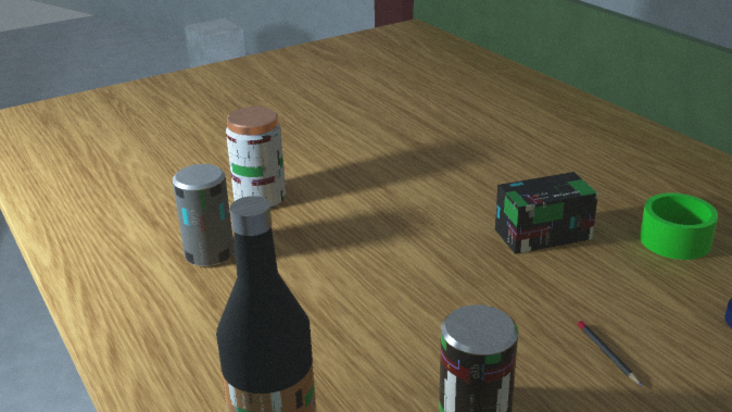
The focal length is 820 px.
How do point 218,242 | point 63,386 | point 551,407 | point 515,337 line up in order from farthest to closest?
point 63,386
point 218,242
point 551,407
point 515,337

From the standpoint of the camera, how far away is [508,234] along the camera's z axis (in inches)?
43.04

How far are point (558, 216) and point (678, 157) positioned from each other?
0.360 metres

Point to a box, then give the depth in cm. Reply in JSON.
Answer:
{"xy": [545, 212], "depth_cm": 106.5}

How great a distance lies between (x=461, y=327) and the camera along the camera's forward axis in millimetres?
784

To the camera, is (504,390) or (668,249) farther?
(668,249)

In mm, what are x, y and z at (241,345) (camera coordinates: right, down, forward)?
(-96, 108, 639)

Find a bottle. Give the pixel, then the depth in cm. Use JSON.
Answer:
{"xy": [265, 352], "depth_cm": 63.8}

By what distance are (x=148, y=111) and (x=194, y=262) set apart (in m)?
0.547

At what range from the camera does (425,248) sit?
1.103 meters

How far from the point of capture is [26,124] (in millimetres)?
1487

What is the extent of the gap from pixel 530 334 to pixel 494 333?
0.183 meters

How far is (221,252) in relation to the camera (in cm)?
107.2

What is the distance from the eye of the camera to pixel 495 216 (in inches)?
44.38

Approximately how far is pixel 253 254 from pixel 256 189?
56.8 cm

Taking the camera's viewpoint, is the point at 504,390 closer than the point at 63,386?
Yes

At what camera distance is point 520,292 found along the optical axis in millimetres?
1012

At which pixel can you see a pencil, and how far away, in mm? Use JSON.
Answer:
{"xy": [607, 351], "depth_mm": 903}

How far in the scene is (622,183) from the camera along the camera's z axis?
4.086ft

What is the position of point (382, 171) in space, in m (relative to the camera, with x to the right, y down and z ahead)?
(0.027, -0.055, 1.298)
